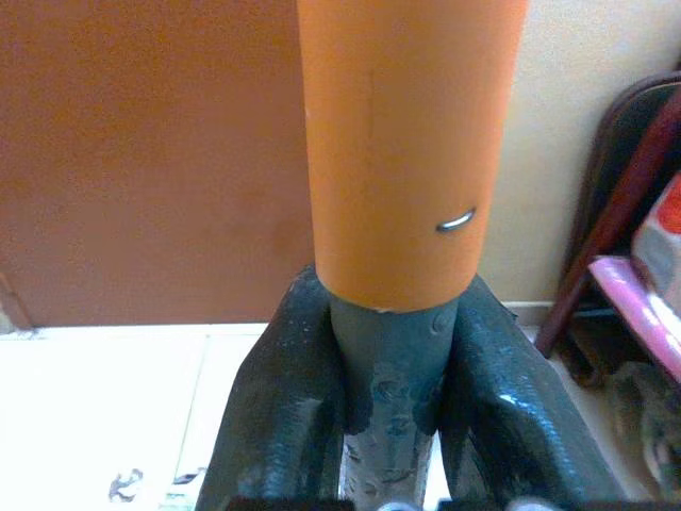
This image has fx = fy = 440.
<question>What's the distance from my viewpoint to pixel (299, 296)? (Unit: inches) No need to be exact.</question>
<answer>3 in.</answer>
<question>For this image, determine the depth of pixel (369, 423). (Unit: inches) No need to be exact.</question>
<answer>3 in.</answer>
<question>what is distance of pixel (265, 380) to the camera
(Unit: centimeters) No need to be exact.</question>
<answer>6 cm.</answer>
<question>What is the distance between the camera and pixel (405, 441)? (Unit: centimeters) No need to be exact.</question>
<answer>8 cm.</answer>
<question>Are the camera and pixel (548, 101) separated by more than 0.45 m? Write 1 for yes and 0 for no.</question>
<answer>1</answer>
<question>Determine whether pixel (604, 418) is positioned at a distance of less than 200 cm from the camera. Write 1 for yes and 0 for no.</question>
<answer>1</answer>
